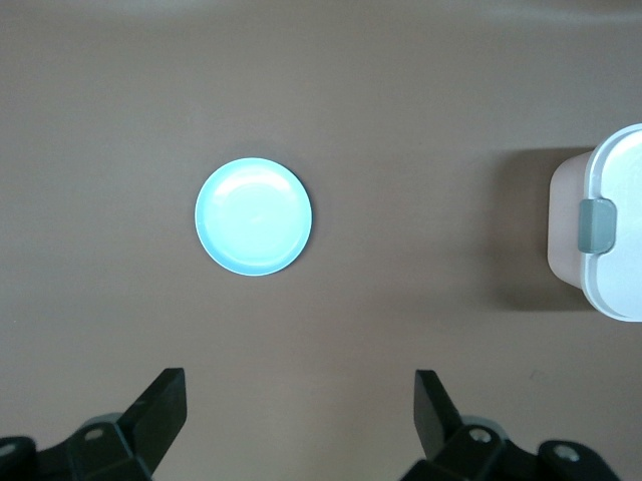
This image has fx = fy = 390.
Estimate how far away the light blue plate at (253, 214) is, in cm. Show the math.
Actual span ≈ 18.4 cm
Opposite edges: (253, 158), (253, 275)
Span in pixels = 275 − 158 = 117 px
Depth = focal length × actual span / span in pixels = 390 × 18.4 / 117 = 61.3 cm
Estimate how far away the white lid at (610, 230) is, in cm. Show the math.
Actual span ≈ 21.7 cm
Opposite edges: (610, 136), (610, 316)
Span in pixels = 316 − 136 = 180 px
Depth = focal length × actual span / span in pixels = 390 × 21.7 / 180 = 47.0 cm
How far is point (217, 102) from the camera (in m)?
0.61
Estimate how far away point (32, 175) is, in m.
0.64
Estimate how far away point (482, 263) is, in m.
0.62
